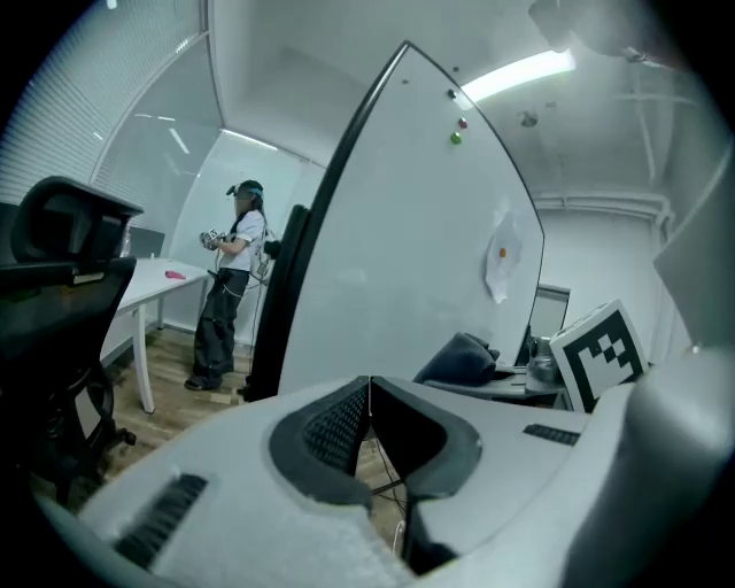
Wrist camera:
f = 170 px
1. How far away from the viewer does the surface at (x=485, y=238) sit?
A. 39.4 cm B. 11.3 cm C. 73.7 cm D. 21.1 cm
A.
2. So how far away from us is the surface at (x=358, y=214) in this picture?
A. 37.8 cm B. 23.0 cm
B.
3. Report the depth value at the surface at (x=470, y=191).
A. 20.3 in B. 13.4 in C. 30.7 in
B.
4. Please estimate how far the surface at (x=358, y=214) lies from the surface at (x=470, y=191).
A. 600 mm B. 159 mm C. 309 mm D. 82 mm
C.
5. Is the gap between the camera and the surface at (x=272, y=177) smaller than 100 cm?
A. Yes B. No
B.
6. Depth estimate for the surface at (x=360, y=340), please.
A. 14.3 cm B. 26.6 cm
B.
